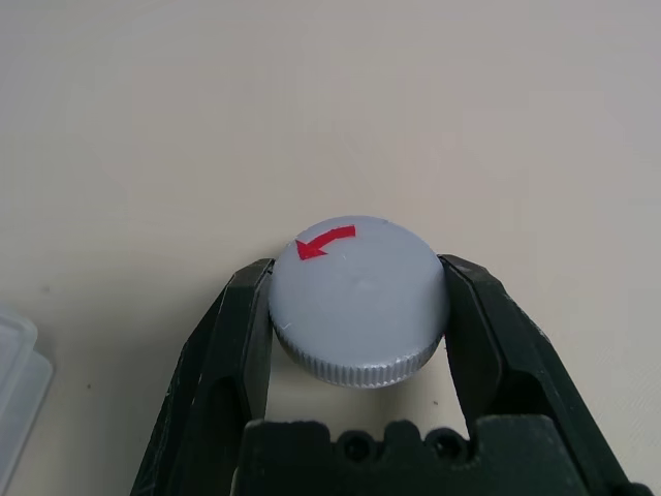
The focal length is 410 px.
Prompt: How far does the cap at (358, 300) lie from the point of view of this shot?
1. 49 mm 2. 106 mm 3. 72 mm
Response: 2. 106 mm

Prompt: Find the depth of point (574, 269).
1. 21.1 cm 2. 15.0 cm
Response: 2. 15.0 cm

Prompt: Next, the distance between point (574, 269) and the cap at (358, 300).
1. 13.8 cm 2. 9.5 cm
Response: 2. 9.5 cm

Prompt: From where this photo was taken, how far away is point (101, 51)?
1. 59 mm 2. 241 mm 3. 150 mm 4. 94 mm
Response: 2. 241 mm

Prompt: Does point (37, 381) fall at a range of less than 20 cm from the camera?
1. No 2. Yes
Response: 2. Yes

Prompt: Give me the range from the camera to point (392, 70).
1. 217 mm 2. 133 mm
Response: 1. 217 mm

